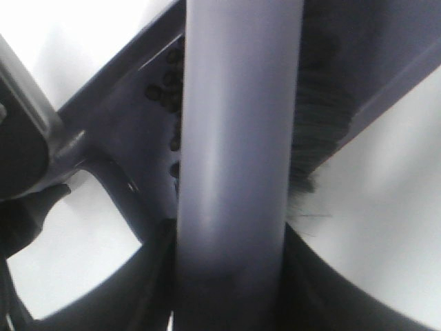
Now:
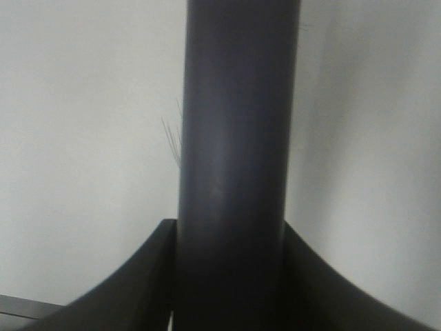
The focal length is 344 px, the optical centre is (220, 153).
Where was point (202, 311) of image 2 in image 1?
moved
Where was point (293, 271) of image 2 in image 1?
on the gripper
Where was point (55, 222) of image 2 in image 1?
out of view
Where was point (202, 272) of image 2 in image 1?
moved
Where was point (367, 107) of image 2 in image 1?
out of view
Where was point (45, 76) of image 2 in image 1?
out of view
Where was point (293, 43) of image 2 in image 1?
moved
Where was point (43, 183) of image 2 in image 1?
out of view
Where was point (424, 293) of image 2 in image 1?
out of view
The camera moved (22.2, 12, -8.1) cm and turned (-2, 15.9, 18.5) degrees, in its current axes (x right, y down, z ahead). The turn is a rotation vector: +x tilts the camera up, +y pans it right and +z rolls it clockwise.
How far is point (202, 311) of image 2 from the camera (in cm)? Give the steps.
In image 1: it moved, so can't triangulate
Depth by eye ≈ 8.8 cm
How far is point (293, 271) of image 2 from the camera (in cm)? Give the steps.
In image 1: it moves with the camera, so can't triangulate
Depth by eye ≈ 8.8 cm
